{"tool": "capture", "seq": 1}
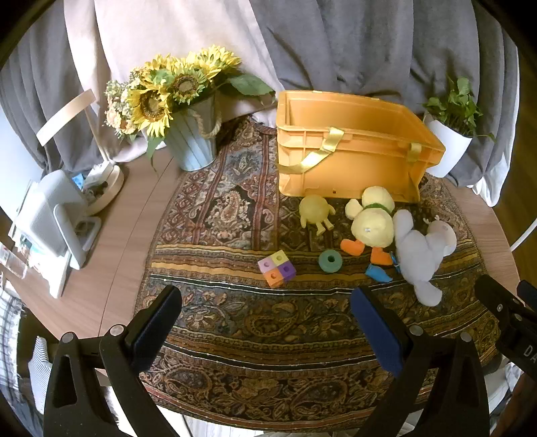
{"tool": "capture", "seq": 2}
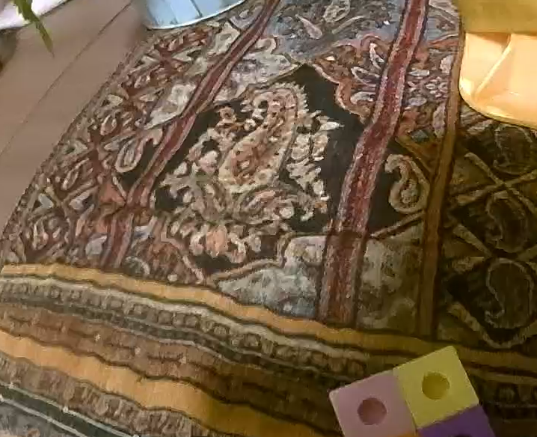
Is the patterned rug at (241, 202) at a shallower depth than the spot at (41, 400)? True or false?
false
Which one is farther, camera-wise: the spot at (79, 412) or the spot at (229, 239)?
the spot at (229, 239)
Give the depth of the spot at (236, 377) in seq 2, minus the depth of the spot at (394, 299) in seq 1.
-0.06 m
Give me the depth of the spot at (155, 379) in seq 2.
approx. 0.15 m
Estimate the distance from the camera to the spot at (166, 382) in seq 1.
approx. 0.16 m
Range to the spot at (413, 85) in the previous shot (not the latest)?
approx. 0.30 m
